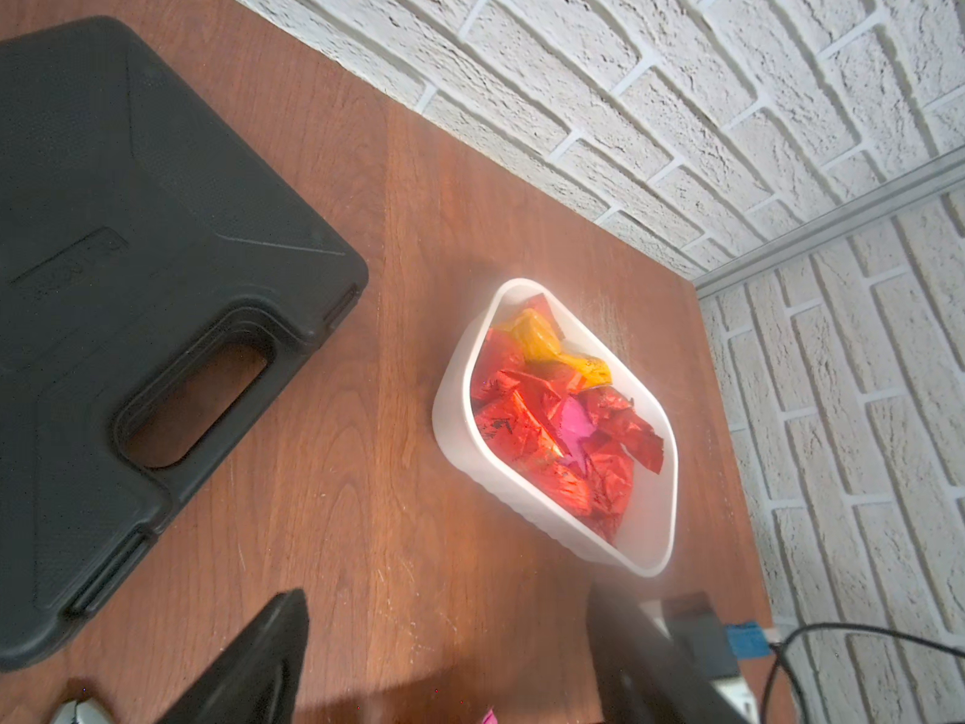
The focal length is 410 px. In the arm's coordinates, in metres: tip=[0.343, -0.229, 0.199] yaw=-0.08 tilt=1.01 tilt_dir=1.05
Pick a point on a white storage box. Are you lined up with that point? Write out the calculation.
White storage box: pixel (648, 558)
Spot straight below the gripper: (269, 576)
Gap right in the image ≈ 0.288 m
Gap up in the image ≈ 0.007 m
Image right, in the arm's axes = (cos(yaw), sin(yaw)) = (cos(-0.08), sin(-0.08)) = (0.997, -0.080)
Image up, in the arm's axes = (-sin(yaw), cos(yaw)) = (0.080, 0.997)
Move = gap right × image right + gap up × image up = 0.288 × (0.997, -0.080) + 0.007 × (0.080, 0.997) = (0.288, -0.016) m
New position = tip + move = (0.343, -0.229) + (0.288, -0.016) = (0.631, -0.245) m
Distance to move = √(0.288² + (-0.016)²) = 0.288 m
Lined up (within 0.02 m)? 0.288 ≥ 0.02, so no
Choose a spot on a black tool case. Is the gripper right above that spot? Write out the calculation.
Black tool case: pixel (92, 238)
Spot straight below the gripper: (269, 576)
Gap right in the image ≈ -0.111 m
Gap up in the image ≈ 0.133 m
Image right, in the arm's axes = (cos(yaw), sin(yaw)) = (cos(-0.08), sin(-0.08)) = (0.997, -0.080)
Image up, in the arm's axes = (-sin(yaw), cos(yaw)) = (0.080, 0.997)
Move = gap right × image right + gap up × image up = -0.111 × (0.997, -0.080) + 0.133 × (0.080, 0.997) = (-0.100, 0.141) m
New position = tip + move = (0.343, -0.229) + (-0.100, 0.141) = (0.243, -0.088) m
Distance to move = √((-0.100)² + 0.141²) = 0.173 m
Lined up (within 0.02 m)? 0.173 ≥ 0.02, so no
